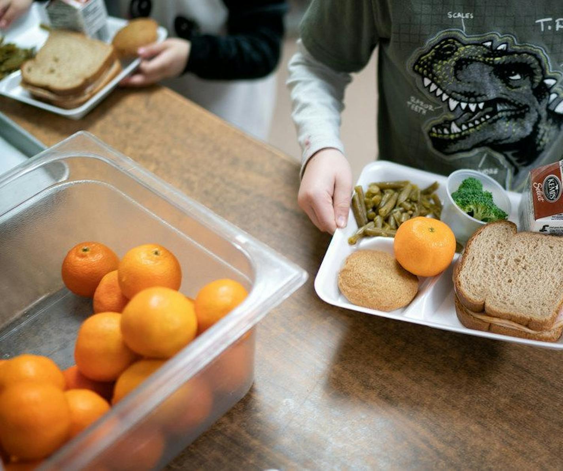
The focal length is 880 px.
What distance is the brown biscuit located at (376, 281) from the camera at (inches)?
About 33.5 in.
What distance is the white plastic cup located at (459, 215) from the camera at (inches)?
About 35.3 in.
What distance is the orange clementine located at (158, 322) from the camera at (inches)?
About 27.7 in.
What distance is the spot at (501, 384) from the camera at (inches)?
About 32.9 in.
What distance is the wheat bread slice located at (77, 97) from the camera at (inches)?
About 43.5 in.
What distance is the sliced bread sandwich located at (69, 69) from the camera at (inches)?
About 43.6 in.
